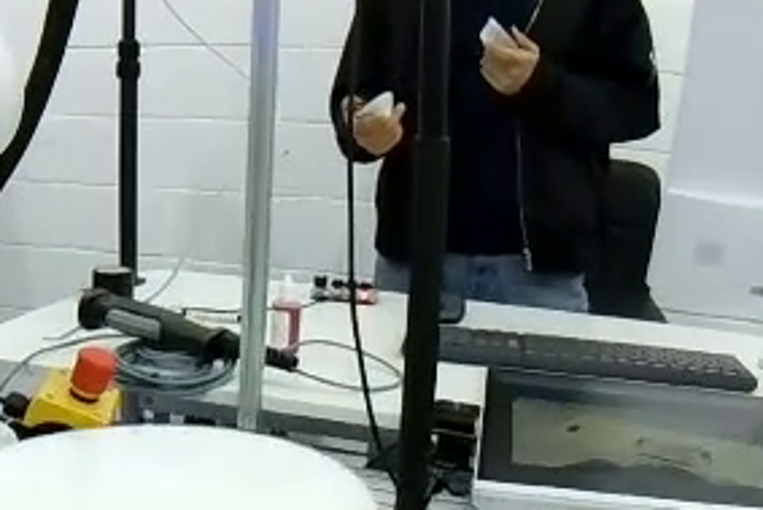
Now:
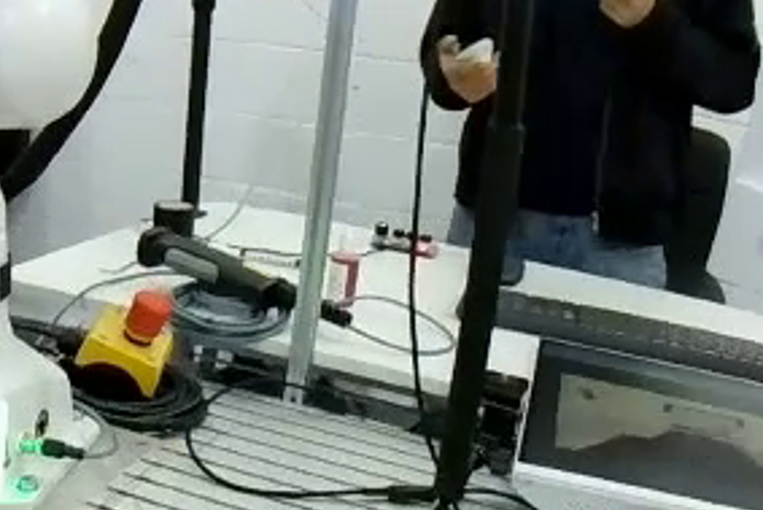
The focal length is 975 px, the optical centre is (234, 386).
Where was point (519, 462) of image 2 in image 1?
[478, 480]
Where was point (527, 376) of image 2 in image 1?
[477, 402]
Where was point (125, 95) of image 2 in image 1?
[55, 177]
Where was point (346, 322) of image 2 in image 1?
[292, 366]
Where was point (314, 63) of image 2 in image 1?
[241, 131]
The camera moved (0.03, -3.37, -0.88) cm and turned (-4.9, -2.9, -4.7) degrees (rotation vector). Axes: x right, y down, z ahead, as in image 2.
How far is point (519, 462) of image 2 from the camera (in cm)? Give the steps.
Same point in image 1: (478, 480)
Lens distortion: too large to triangulate
Estimated depth ≈ 75.7 cm
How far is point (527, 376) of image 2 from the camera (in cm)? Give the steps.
Same point in image 1: (477, 402)
Lens distortion: too large to triangulate
Estimated depth ≈ 95.8 cm
